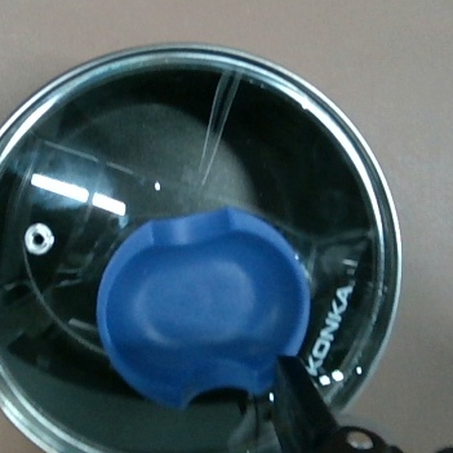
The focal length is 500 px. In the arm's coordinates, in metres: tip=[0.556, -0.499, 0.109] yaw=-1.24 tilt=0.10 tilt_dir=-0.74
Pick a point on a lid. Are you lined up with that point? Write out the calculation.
Lid: pixel (159, 132)
Spot straight below the gripper: (123, 301)
Error right in the image ≈ 0.020 m
Error up in the image ≈ 0.090 m
Image right, in the arm's axes = (cos(yaw), sin(yaw)) = (cos(-1.24), sin(-1.24)) = (0.325, -0.946)
Image up, in the arm's axes = (-sin(yaw), cos(yaw)) = (0.946, 0.325)
Move = error right × image right + error up × image up = 0.020 × (0.325, -0.946) + 0.090 × (0.946, 0.325) = (0.092, 0.010) m
Target = tip + move = (0.556, -0.499) + (0.092, 0.010) = (0.648, -0.489) m
Length of the move = √(0.092² + 0.010²) = 0.093 m
Lined up (within 0.02 m)? 0.093 ≥ 0.02, so no
